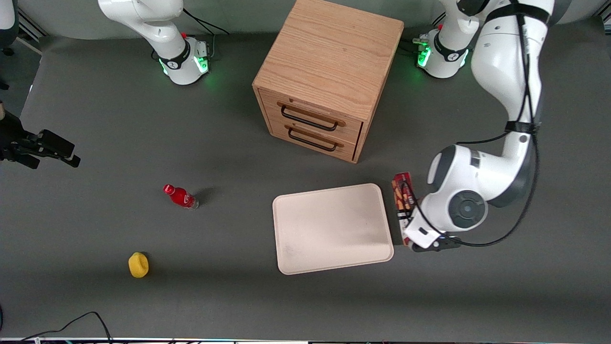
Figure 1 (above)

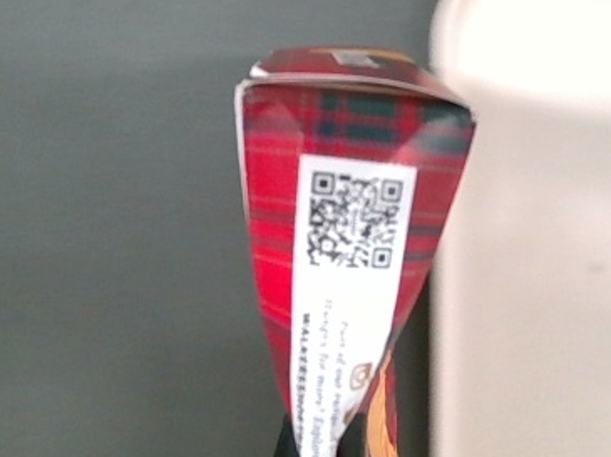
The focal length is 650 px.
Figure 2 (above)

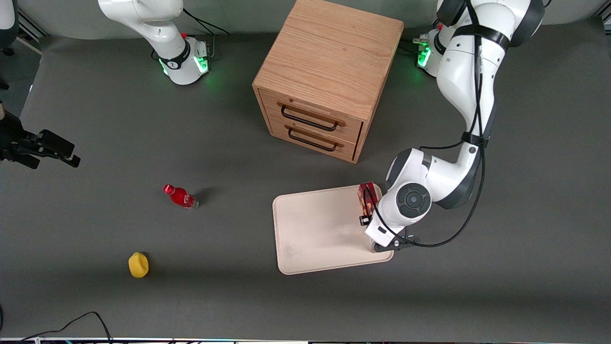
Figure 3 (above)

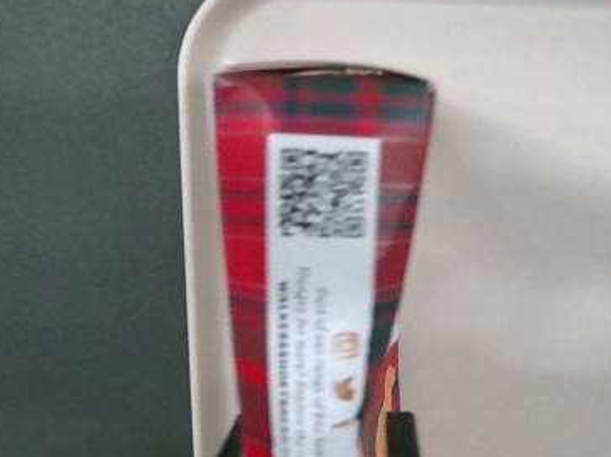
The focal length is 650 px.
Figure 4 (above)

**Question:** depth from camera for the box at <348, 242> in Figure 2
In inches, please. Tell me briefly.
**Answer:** 4 in, roughly.

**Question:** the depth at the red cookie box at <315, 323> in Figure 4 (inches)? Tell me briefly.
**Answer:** The depth is 5 in.

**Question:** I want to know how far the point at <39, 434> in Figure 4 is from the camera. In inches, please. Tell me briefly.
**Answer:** That's 10 in.

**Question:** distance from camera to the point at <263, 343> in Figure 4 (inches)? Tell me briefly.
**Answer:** Depth: 5 in.

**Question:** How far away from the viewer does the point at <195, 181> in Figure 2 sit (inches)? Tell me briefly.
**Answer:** Roughly 11 in from the viewpoint.

